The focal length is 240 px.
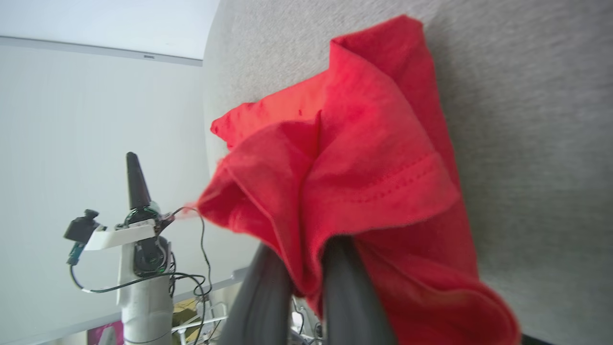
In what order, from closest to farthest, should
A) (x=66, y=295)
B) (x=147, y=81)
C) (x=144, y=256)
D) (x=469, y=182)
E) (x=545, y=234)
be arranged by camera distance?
1. (x=545, y=234)
2. (x=469, y=182)
3. (x=144, y=256)
4. (x=66, y=295)
5. (x=147, y=81)

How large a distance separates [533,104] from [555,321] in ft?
0.320

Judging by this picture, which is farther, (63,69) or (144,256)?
(63,69)

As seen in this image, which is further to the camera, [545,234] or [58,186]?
[58,186]

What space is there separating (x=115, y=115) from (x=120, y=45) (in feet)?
0.907

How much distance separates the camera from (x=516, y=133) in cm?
10.1

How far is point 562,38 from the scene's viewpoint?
8.3 centimetres

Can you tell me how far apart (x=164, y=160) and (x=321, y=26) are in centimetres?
98.1

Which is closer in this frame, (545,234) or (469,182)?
(545,234)

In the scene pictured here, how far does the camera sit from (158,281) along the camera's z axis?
36.8 centimetres

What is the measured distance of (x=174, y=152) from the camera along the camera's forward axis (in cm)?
99.0

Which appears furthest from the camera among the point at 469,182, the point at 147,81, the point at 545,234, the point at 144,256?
the point at 147,81

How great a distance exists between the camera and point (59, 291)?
723 millimetres

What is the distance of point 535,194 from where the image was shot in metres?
0.099

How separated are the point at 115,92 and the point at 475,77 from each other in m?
1.174

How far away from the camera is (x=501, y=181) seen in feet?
0.359

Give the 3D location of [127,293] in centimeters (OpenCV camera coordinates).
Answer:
(-27.8, 19.2, 35.1)

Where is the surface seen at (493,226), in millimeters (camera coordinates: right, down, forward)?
(95, 29, 115)

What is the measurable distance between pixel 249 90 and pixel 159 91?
0.857 metres

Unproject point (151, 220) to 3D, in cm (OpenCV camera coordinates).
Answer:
(-23.1, 7.5, 34.5)

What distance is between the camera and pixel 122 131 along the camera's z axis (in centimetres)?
90.1

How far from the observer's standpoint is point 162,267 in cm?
36.2

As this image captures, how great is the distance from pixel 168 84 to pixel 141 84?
0.100 m
